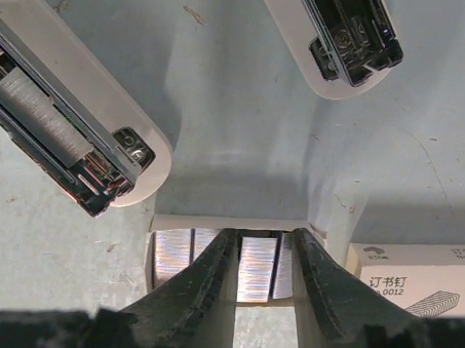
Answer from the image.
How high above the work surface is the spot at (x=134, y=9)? It's 0.000 m up.
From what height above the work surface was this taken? The camera is at 0.139 m.
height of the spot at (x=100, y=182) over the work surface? Its height is 0.027 m.
